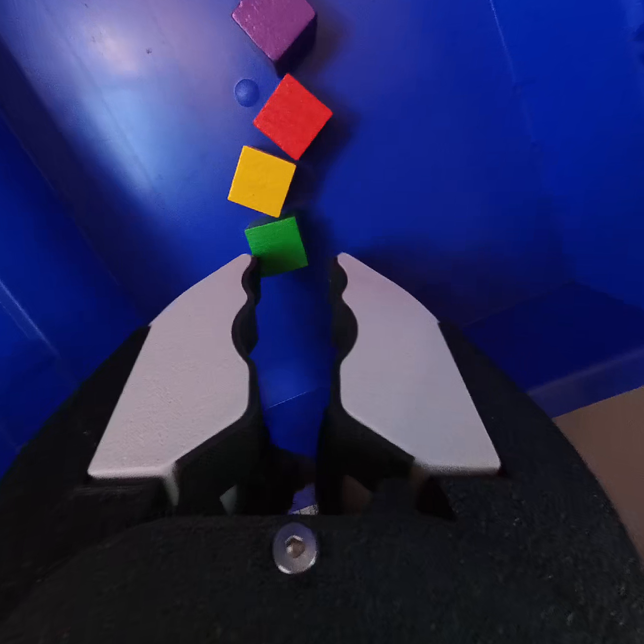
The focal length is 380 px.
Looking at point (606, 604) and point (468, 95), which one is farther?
point (468, 95)

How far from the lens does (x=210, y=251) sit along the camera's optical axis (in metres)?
0.160

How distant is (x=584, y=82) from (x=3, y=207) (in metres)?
0.196

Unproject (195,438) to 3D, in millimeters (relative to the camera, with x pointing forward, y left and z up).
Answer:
(69, 23, -20)

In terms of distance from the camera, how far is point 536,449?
0.071 metres

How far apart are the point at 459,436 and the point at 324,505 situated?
0.050 metres

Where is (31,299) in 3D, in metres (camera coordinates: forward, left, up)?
(0.124, 0.101, 0.009)

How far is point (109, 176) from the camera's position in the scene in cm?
14.5

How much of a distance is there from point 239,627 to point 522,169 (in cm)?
16.6

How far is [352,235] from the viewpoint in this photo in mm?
159

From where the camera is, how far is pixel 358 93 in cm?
13.6

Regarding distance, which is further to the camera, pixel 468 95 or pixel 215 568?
pixel 468 95

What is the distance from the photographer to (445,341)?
0.300 feet

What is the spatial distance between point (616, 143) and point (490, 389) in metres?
0.093

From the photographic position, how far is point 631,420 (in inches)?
8.28

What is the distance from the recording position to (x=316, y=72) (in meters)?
0.132

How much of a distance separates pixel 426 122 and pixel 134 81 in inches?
4.46

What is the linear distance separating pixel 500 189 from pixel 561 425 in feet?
0.429

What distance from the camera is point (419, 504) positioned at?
71 millimetres

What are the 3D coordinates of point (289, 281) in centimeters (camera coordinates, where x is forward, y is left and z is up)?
(16.7, 1.5, 2.0)
